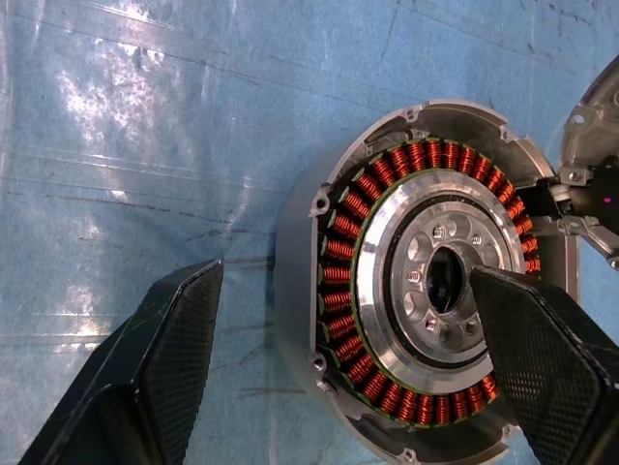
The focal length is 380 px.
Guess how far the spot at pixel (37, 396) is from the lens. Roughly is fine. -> approximately 9 centimetres
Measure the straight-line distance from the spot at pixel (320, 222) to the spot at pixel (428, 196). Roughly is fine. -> approximately 3 centimetres
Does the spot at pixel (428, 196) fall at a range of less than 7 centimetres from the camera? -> no
